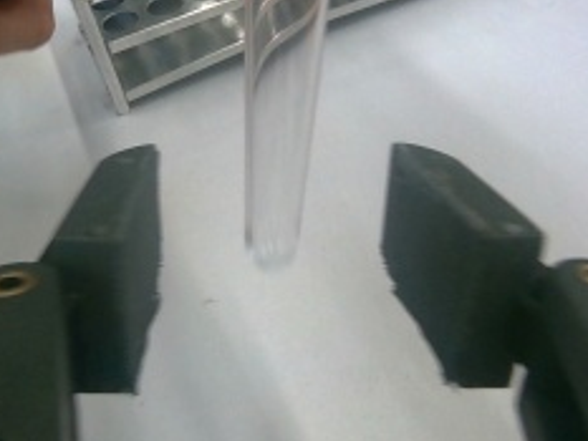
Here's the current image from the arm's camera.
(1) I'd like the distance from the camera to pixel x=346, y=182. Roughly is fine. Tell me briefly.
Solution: About 24 cm from the camera.
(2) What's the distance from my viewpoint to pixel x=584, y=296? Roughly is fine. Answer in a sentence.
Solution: It's 7 cm away.
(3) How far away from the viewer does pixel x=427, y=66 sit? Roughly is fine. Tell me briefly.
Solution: 29 cm or so.
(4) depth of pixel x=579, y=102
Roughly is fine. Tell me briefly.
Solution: Estimated at 26 cm.
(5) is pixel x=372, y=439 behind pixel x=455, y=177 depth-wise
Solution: Yes
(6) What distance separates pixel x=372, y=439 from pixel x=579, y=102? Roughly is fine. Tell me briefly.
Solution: Estimated: 18 cm.
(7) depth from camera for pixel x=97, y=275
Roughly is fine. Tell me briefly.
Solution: About 7 cm.
